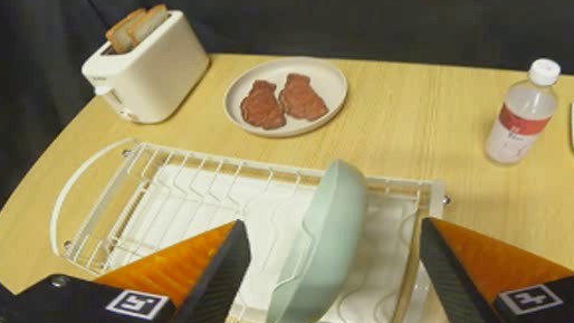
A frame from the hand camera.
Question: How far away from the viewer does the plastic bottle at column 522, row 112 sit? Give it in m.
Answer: 0.314 m

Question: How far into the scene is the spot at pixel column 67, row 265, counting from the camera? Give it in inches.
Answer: 18.1 in

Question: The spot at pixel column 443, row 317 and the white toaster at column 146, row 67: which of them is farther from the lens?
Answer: The white toaster at column 146, row 67

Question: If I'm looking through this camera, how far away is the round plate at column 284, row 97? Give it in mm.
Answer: 558 mm

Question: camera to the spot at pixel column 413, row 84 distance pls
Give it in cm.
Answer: 52.7 cm

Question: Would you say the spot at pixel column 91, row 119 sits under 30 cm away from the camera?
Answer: No

